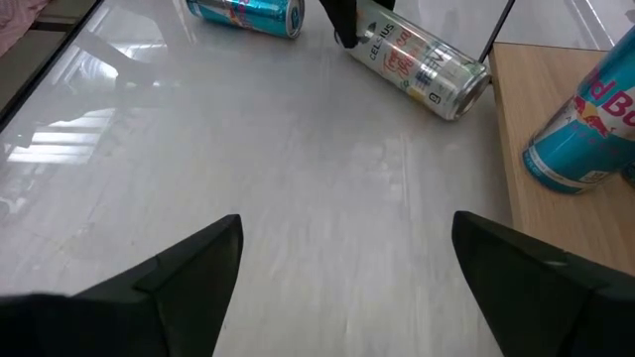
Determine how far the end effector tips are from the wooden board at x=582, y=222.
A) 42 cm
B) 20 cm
B
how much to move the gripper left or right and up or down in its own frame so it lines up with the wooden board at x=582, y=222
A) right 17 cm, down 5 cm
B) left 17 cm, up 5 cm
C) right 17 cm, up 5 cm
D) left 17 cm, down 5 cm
A
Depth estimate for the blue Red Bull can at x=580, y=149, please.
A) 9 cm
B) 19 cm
B
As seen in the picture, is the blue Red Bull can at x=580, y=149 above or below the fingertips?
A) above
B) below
A
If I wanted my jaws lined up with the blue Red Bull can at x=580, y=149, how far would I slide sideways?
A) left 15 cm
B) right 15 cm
B
